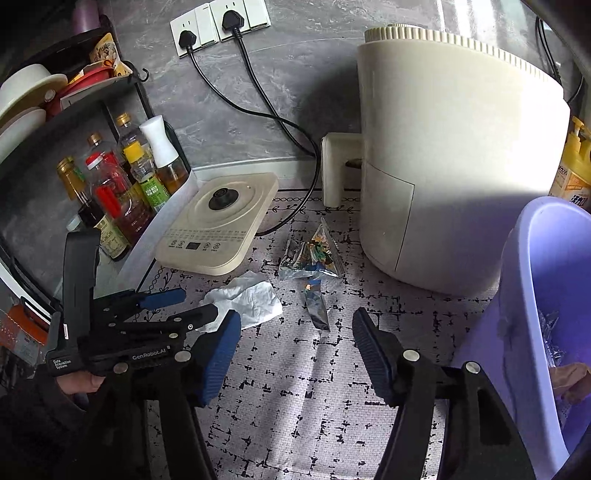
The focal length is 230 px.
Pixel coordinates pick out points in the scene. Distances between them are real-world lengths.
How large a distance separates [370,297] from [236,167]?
1.146 feet

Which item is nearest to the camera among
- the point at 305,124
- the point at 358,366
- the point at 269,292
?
the point at 358,366

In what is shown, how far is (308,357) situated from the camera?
0.212m

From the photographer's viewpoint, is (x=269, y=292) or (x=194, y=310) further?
(x=269, y=292)

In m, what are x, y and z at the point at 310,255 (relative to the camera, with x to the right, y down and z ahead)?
(0.016, 0.002, 0.255)

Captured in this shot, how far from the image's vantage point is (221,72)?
27.7cm

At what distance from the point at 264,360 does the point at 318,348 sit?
0.058 meters

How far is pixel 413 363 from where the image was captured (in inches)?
2.59

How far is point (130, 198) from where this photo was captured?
32.3 centimetres

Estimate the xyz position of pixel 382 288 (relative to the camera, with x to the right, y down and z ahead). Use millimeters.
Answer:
(101, 41, 249)

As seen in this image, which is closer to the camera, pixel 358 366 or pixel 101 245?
pixel 358 366

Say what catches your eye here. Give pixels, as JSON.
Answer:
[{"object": "purple bin", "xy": [546, 295]}]

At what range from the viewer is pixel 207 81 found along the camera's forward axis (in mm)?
285

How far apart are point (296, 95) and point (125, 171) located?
0.354 meters

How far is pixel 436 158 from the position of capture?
0.125 metres

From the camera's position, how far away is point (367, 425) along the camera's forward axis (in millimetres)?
155

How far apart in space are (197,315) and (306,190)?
295 millimetres

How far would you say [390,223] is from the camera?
19.5cm
